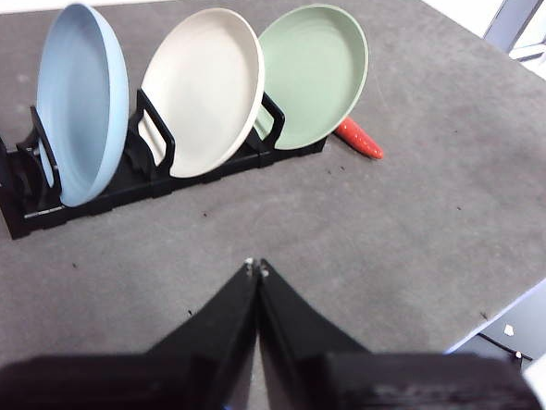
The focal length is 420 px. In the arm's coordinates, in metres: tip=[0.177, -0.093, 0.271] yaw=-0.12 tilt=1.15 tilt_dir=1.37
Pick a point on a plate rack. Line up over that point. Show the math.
Plate rack: pixel (18, 212)
Going straight down, the gripper lands: below the image
Error right in the image ≈ -0.198 m
Error up in the image ≈ 0.201 m
Image right, in the arm's axes = (cos(yaw), sin(yaw)) = (cos(-0.12), sin(-0.12)) = (0.993, -0.120)
Image up, in the arm's axes = (-sin(yaw), cos(yaw)) = (0.120, 0.993)
Move = error right × image right + error up × image up = -0.198 × (0.993, -0.120) + 0.201 × (0.120, 0.993) = (-0.172, 0.223) m
New position = tip + move = (0.177, -0.093) + (-0.172, 0.223) = (0.005, 0.130) m
Length of the move = √((-0.172)² + 0.223²) = 0.282 m
Lined up before the move (within 0.02 m)? 0.282 ≥ 0.02, so no
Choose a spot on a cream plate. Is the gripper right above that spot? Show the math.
Cream plate: pixel (202, 90)
Going straight down, the gripper lands: below the image
Error right in the image ≈ -0.038 m
Error up in the image ≈ 0.384 m
Image right, in the arm's axes = (cos(yaw), sin(yaw)) = (cos(-0.12), sin(-0.12)) = (0.993, -0.120)
Image up, in the arm's axes = (-sin(yaw), cos(yaw)) = (0.120, 0.993)
Move = error right × image right + error up × image up = -0.038 × (0.993, -0.120) + 0.384 × (0.120, 0.993) = (0.008, 0.386) m
New position = tip + move = (0.177, -0.093) + (0.008, 0.386) = (0.185, 0.293) m
Length of the move = √(0.008² + 0.386²) = 0.386 m
Lined up (within 0.02 m)? 0.386 ≥ 0.02, so no
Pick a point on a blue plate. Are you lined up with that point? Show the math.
Blue plate: pixel (81, 105)
Going straight down, the gripper lands: below the image
Error right in the image ≈ -0.163 m
Error up in the image ≈ 0.315 m
Image right, in the arm's axes = (cos(yaw), sin(yaw)) = (cos(-0.12), sin(-0.12)) = (0.993, -0.120)
Image up, in the arm's axes = (-sin(yaw), cos(yaw)) = (0.120, 0.993)
Move = error right × image right + error up × image up = -0.163 × (0.993, -0.120) + 0.315 × (0.120, 0.993) = (-0.124, 0.332) m
New position = tip + move = (0.177, -0.093) + (-0.124, 0.332) = (0.053, 0.239) m
Length of the move = √((-0.124)² + 0.332²) = 0.354 m
Lined up (within 0.02 m)? 0.354 ≥ 0.02, so no
